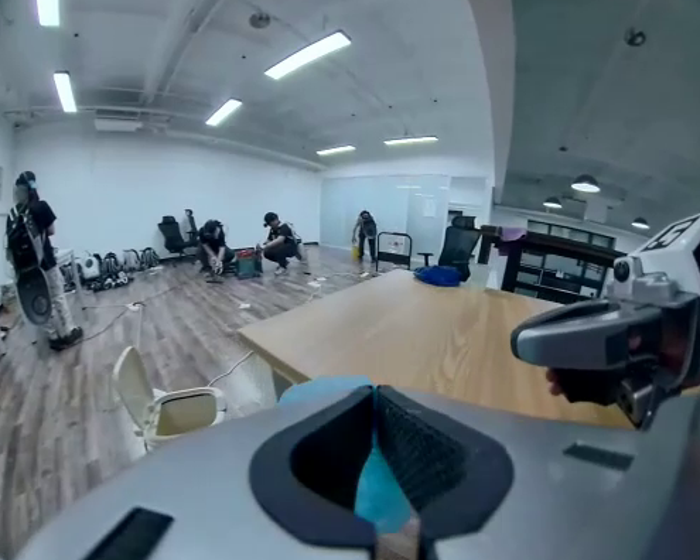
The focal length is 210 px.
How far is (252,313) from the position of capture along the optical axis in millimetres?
2132

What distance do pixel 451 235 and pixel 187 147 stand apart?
5454 mm

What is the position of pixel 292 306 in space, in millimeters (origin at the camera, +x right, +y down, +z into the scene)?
(-655, 294, 2374)

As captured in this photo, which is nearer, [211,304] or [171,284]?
[211,304]

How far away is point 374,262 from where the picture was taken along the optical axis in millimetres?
4791

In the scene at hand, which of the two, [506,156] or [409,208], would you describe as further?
[409,208]

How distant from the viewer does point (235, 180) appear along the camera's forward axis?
4671 mm

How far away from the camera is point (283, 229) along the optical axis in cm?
357.2

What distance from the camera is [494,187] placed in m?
3.967

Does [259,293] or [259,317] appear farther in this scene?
[259,293]

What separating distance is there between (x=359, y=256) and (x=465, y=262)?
3117 mm

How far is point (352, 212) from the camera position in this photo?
6092mm

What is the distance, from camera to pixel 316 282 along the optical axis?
3230 millimetres

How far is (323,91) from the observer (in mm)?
3380

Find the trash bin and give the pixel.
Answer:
(181,410)

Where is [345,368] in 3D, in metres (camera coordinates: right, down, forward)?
(-0.008, 0.145, 0.336)

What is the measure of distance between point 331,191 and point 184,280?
4802 mm

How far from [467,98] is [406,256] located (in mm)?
3401

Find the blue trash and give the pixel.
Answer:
(378, 482)
